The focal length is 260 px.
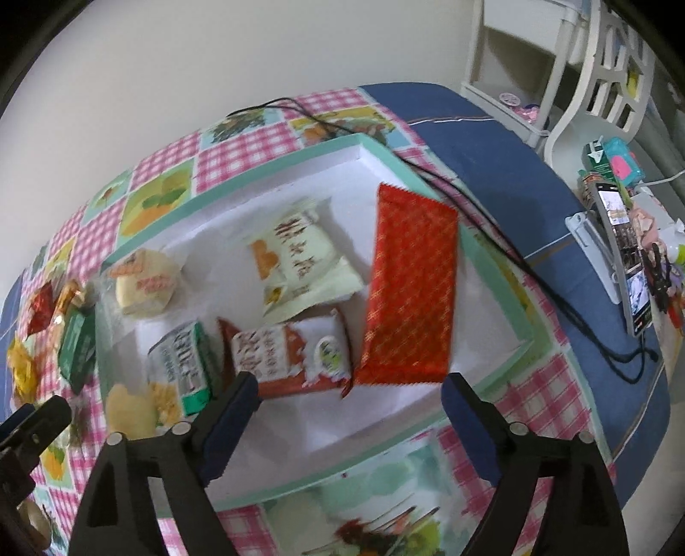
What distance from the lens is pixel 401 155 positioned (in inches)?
9.76

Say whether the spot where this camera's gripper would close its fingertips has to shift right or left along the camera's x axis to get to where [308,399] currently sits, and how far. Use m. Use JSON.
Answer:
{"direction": "left", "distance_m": 0.025}

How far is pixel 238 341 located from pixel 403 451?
0.393ft

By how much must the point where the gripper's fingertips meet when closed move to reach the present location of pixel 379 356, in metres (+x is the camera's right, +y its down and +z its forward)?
(0.017, -0.007, 0.009)

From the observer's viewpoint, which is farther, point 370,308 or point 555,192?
point 555,192

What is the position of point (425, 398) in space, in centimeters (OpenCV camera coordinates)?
(4.9, 6.1, 15.1)

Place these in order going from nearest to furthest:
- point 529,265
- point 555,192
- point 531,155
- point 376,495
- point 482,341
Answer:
point 376,495 < point 482,341 < point 529,265 < point 555,192 < point 531,155

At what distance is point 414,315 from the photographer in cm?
14.6

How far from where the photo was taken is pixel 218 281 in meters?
0.191

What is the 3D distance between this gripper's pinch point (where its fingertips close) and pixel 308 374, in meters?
0.022

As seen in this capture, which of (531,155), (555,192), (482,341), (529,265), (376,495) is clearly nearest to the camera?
(376,495)

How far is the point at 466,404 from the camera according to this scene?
0.082 m

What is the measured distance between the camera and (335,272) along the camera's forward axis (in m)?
0.172

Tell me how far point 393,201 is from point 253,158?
0.623 ft

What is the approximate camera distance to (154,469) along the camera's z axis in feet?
0.168

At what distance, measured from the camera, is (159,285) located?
0.150m

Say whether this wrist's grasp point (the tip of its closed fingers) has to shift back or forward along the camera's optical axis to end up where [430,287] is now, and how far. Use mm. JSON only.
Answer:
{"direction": "forward", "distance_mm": 22}

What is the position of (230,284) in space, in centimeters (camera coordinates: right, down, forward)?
(-8.9, -1.3, 19.0)

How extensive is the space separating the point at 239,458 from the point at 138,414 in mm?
76

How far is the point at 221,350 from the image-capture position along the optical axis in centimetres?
14.9

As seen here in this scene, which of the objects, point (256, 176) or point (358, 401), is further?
point (256, 176)

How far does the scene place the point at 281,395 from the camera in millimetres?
136

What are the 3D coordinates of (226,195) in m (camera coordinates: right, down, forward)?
(-0.111, -0.097, 0.210)

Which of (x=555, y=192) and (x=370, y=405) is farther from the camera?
(x=555, y=192)

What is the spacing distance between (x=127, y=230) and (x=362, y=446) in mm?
334

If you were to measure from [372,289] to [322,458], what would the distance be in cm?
10.6

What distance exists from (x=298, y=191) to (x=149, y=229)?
149 millimetres
